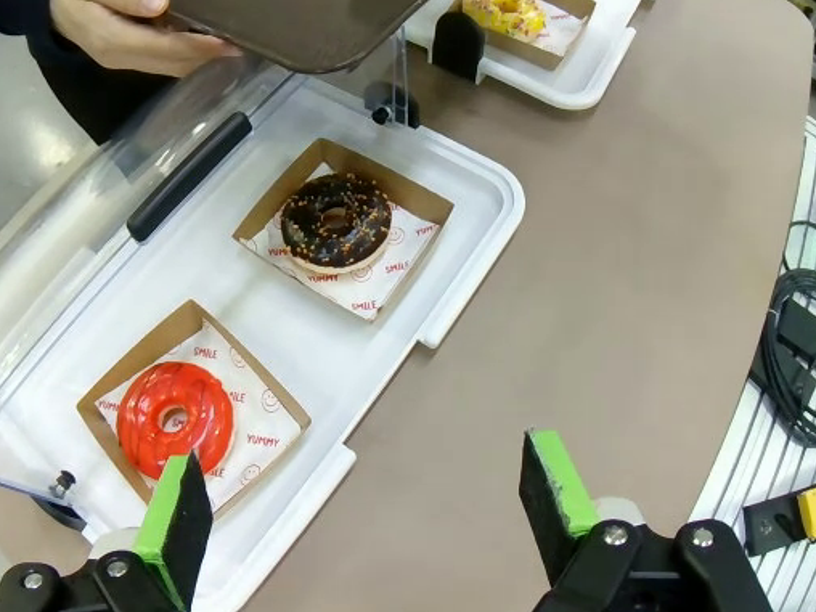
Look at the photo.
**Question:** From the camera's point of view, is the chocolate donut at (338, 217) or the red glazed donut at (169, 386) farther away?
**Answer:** The chocolate donut

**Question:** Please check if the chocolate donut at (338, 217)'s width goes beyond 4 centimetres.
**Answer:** Yes

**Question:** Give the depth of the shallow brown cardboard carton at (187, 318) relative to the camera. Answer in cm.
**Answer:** 45.5 centimetres

